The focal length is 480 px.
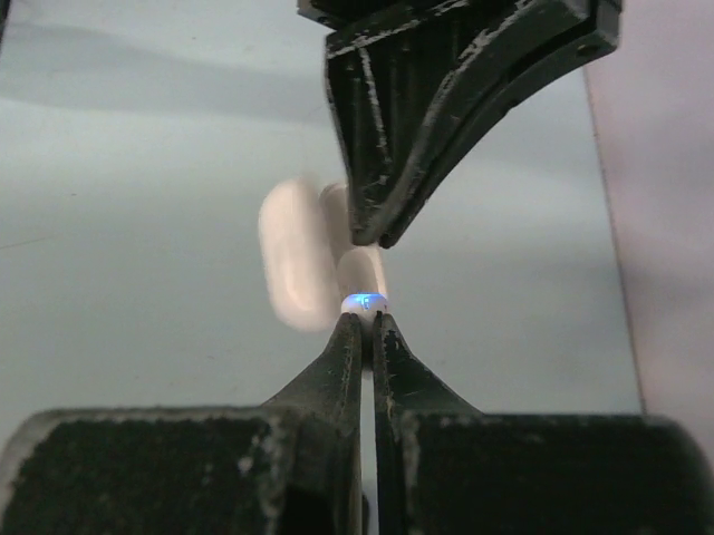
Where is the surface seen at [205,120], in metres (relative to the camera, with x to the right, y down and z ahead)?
(-0.160, -0.156, 0.514)

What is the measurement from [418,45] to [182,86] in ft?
1.380

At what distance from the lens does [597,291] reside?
581 mm

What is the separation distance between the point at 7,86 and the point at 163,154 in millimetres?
157

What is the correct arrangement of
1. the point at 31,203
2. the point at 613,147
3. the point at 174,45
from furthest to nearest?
the point at 613,147
the point at 174,45
the point at 31,203

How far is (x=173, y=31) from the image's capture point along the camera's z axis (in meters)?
0.535

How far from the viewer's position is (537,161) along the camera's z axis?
615 mm

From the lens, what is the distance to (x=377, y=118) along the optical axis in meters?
0.191

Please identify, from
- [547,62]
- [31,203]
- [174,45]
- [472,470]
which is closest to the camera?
[472,470]

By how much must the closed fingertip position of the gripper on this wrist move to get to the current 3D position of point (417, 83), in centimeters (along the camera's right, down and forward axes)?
(1.8, -8.5, 2.6)

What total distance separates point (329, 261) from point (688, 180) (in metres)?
0.513

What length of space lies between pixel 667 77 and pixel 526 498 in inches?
26.98

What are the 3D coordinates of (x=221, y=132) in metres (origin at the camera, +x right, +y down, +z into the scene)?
(-0.144, -0.144, 0.515)

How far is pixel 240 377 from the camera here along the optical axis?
0.449 m

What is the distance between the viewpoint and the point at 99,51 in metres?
0.507

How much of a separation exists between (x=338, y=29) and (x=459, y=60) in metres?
0.059

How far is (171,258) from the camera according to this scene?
0.465 meters

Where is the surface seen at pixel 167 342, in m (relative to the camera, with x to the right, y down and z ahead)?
(-0.173, 0.069, 0.443)

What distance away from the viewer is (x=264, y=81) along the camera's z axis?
545 mm

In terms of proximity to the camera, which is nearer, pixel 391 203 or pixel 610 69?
pixel 391 203

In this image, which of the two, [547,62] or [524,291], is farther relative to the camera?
[524,291]

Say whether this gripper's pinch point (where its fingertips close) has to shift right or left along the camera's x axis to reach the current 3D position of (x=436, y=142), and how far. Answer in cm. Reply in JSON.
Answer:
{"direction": "right", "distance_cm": 2.6}

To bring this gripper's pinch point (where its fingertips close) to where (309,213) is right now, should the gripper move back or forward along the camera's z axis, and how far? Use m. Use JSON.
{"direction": "forward", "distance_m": 0.049}

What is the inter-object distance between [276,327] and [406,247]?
0.167m

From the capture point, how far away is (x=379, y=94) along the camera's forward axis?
18.8 centimetres

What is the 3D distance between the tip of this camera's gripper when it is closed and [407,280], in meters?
0.374

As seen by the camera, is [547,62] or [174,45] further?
[174,45]
